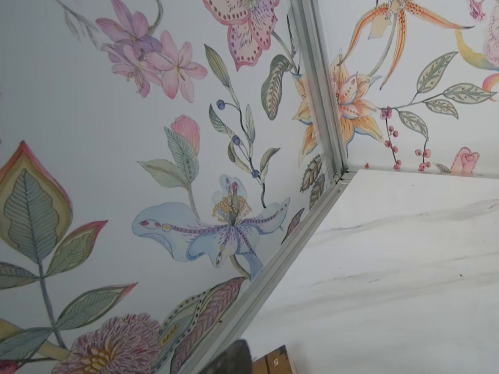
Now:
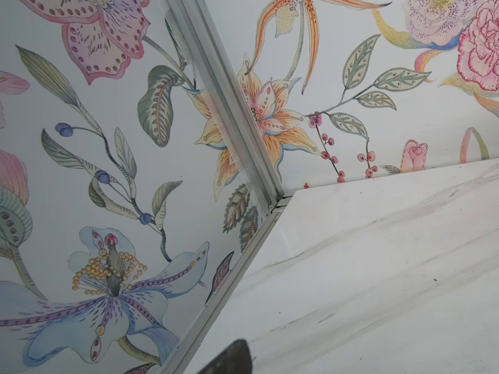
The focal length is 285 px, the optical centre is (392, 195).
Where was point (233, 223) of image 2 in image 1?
[307, 186]
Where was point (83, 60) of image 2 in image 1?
[236, 53]
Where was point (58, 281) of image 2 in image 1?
[206, 209]
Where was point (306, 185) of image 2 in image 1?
[367, 165]
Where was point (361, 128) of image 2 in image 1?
[423, 127]
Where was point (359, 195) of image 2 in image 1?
[411, 187]
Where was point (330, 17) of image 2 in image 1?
[418, 30]
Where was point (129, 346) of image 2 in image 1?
[235, 261]
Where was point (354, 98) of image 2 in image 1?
[423, 102]
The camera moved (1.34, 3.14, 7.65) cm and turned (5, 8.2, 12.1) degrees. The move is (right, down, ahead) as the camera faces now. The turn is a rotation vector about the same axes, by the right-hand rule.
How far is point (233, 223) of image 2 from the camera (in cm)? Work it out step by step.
Match in image 1: (307, 186)
Lens distortion: small
Without the rotation = (307, 186) rotated by (-5, -8.2, -12.1) degrees = (263, 235)
Disparity in x = 263 - 233 = 30 px
Pixels from centre = 263 - 392 = -129 px
Depth = (focal length * move right - pixels from centre * move ahead) / disparity = (285 * 1.34 - (-129) * 7.65) / 30 = (381.9 - (-986.85)) / 30 = 1368.75 / 30 = 45.6 cm
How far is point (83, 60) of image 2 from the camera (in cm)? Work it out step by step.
Match in image 1: (236, 53)
Lens distortion: small, but non-square pixels can throw off triangulation
Estimated depth ~ 28.0 cm
